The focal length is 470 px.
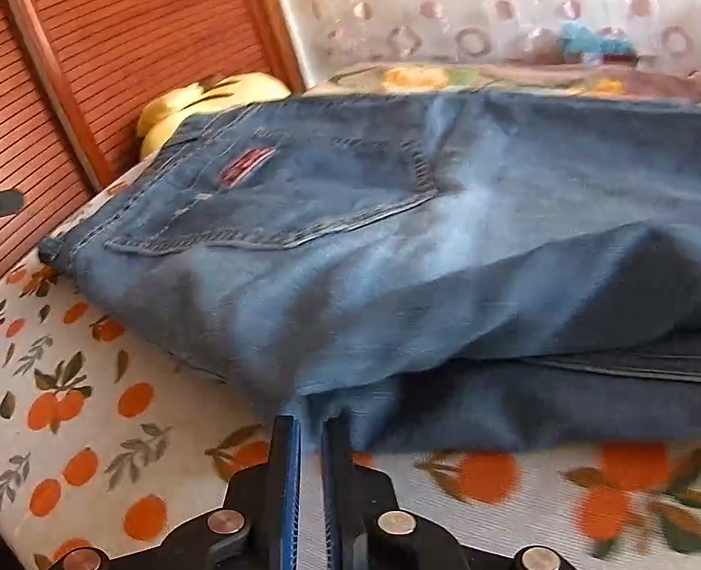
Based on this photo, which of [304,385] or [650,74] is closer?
[304,385]

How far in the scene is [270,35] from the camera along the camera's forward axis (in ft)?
4.090

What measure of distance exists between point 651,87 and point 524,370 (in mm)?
1228

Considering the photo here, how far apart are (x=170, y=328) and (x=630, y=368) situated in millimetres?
174

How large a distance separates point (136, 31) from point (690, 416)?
1118 mm

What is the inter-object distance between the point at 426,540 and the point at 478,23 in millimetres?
2090

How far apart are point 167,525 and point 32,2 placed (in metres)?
0.954

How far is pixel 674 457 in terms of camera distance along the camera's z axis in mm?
116

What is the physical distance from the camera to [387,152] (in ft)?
0.899

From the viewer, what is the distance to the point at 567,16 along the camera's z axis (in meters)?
1.542

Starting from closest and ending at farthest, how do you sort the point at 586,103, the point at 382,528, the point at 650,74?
1. the point at 382,528
2. the point at 586,103
3. the point at 650,74

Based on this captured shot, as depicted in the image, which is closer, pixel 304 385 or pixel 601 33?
pixel 304 385

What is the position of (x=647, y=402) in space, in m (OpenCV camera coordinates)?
(0.093, 0.034, 0.121)

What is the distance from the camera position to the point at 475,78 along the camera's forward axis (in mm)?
1151

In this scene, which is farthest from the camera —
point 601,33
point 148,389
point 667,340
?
point 601,33

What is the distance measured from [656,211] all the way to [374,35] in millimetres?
2093

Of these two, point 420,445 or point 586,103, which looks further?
point 586,103

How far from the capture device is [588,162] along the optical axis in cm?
23.7

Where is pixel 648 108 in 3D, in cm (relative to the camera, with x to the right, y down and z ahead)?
(19.2, -11.4, 24.1)

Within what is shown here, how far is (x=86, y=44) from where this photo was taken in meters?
0.757

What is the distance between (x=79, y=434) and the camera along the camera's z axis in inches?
7.26

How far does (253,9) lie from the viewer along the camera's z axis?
1167mm

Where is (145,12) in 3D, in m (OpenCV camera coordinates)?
(-0.447, -0.630, 0.864)
